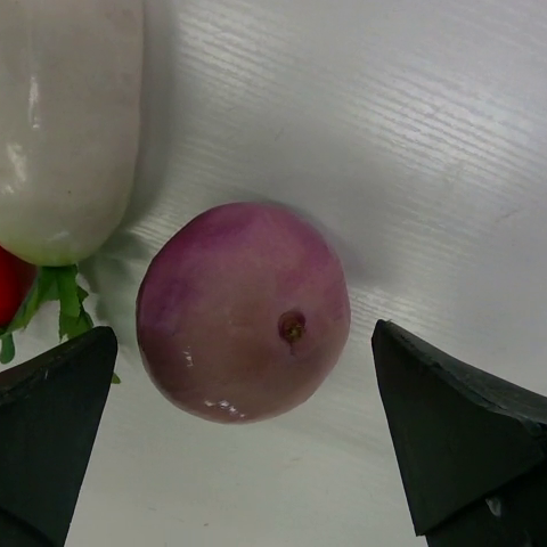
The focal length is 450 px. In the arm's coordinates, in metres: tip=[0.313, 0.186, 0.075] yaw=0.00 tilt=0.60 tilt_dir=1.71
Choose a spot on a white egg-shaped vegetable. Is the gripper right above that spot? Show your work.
White egg-shaped vegetable: pixel (49, 68)
Spot straight below the gripper: (242, 334)
Error right in the image ≈ -0.058 m
Error up in the image ≈ 0.084 m
Image right, in the arm's axes = (cos(yaw), sin(yaw)) = (cos(0.00), sin(0.00)) = (1.000, 0.000)
Image up, in the arm's axes = (-sin(yaw), cos(yaw)) = (0.000, 1.000)
Move = error right × image right + error up × image up = -0.058 × (1.000, 0.000) + 0.084 × (0.000, 1.000) = (-0.058, 0.084) m
Target = tip + move = (0.313, 0.186) + (-0.058, 0.084) = (0.255, 0.270) m
Distance to move = √((-0.058)² + 0.084²) = 0.102 m
Lined up (within 0.02 m)? 0.102 ≥ 0.02, so no
